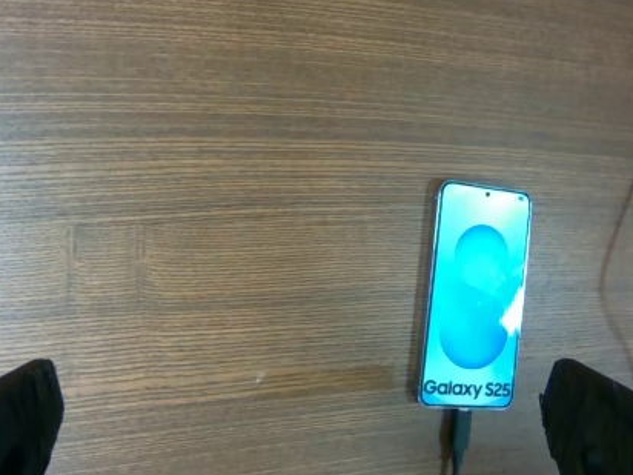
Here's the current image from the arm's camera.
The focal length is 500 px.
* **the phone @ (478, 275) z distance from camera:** 0.328 m
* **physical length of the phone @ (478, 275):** 0.146 m
